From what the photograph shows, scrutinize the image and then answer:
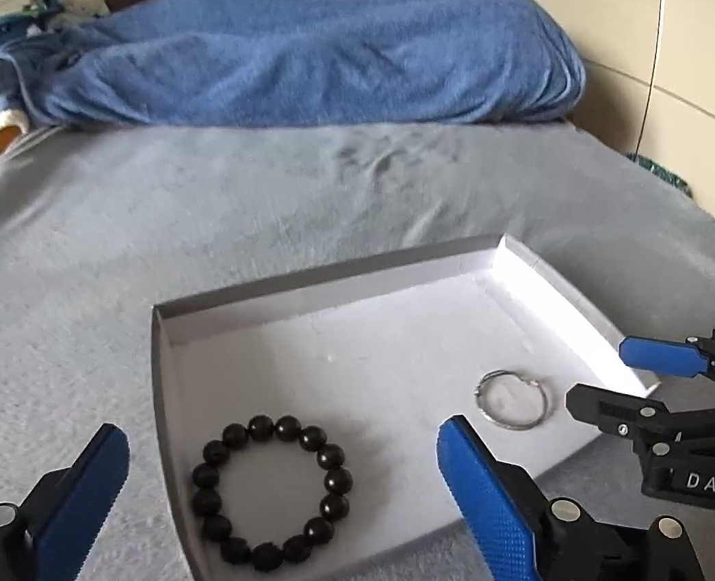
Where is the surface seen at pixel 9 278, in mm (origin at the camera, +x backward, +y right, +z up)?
(-307, -334, 17)

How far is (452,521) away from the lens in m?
0.184

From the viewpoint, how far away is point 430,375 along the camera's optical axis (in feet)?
0.880

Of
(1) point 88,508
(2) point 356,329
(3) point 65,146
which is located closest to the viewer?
(1) point 88,508

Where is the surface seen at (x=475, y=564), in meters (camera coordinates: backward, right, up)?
(-0.169, 0.064, -0.131)

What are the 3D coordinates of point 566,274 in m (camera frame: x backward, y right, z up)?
(-0.390, 0.212, 0.018)

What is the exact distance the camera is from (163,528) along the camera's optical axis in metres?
0.168

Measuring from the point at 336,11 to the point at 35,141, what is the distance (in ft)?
2.374

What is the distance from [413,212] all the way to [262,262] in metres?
0.187

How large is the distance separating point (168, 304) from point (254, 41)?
0.736 m

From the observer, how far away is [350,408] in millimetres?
243

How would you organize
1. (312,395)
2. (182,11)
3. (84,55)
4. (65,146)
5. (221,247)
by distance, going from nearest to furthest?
(312,395), (221,247), (65,146), (84,55), (182,11)

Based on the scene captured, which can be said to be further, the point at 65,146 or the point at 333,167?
the point at 65,146

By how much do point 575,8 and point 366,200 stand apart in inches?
64.61

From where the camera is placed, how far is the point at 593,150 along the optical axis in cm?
79.0

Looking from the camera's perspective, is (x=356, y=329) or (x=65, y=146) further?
(x=65, y=146)

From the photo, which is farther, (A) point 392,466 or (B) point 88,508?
(A) point 392,466

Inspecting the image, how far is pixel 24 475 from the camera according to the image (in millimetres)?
168

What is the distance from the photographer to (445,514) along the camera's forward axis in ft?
0.629

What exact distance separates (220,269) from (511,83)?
2.531 feet

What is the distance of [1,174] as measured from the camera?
0.447 metres

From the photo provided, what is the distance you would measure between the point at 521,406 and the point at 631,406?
0.101 meters

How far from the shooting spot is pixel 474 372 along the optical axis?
0.273m
